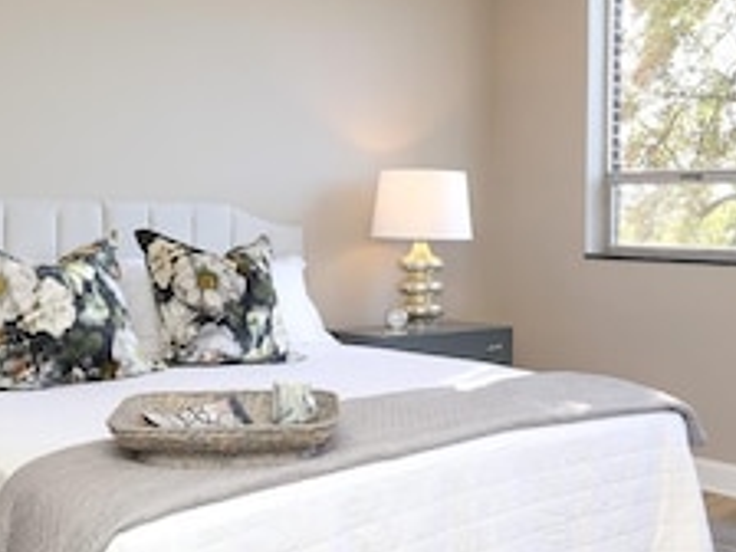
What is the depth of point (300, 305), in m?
3.75
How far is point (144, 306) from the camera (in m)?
3.31
